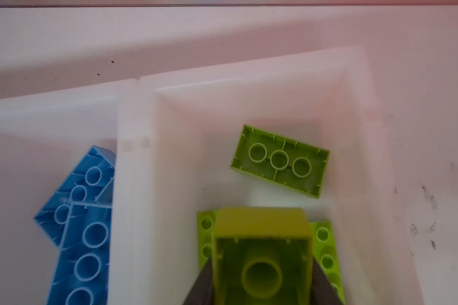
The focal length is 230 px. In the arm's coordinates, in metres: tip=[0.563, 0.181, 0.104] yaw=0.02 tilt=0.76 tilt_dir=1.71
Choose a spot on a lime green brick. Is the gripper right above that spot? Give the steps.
Lime green brick: pixel (261, 241)
Going straight down, the gripper lands at: (254, 268)
Offset right in the image ≈ 0.005 m
Offset up in the image ≈ 0.011 m
Image right, in the arm's axes = (cos(yaw), sin(yaw)) = (cos(0.02), sin(0.02)) = (1.000, 0.020)
Image up, in the arm's axes = (-sin(yaw), cos(yaw)) = (-0.020, 1.000)
Move = offset right × image right + offset up × image up = 0.005 × (1.000, 0.020) + 0.011 × (-0.020, 1.000) = (0.005, 0.011) m
Target = tip + move = (0.563, 0.181) + (0.005, 0.011) = (0.568, 0.192) m
Length of the move = √(0.005² + 0.011²) = 0.012 m
Lined up (within 0.02 m)? 0.012 < 0.02, so yes
